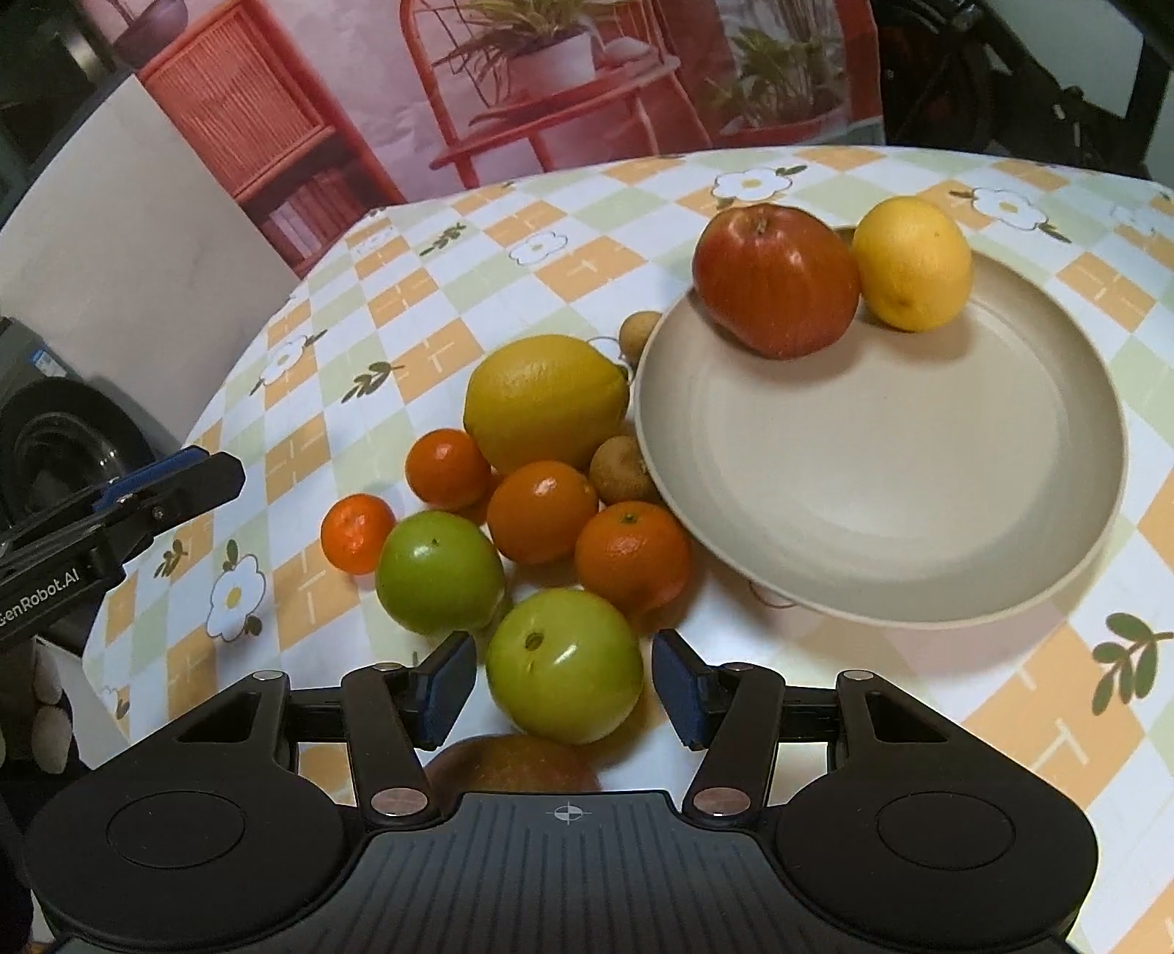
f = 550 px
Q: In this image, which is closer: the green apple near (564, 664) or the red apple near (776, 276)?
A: The green apple
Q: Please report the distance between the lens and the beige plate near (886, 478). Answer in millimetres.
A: 168 mm
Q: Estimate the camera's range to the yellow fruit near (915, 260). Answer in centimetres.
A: 15.9 cm
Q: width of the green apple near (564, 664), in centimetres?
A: 4.0 cm
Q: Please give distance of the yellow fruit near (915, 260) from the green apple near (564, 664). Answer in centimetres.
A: 19.0 cm
